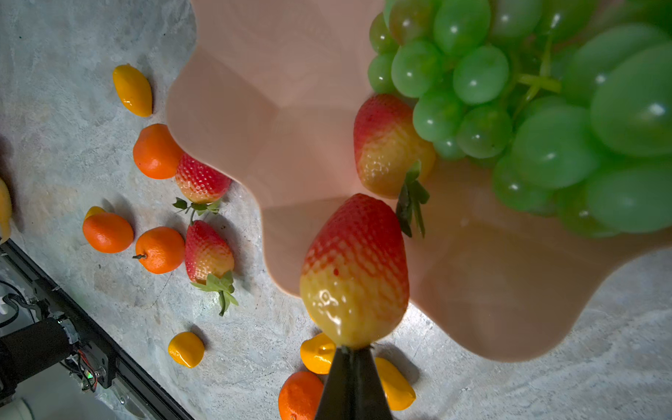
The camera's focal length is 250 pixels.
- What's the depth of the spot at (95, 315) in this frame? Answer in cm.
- Close to 37.2 centimeters.
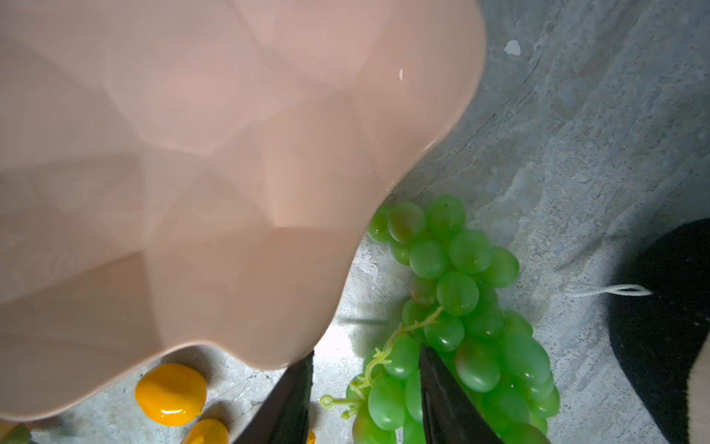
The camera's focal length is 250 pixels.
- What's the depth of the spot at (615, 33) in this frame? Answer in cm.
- Close to 13.4 centimeters.
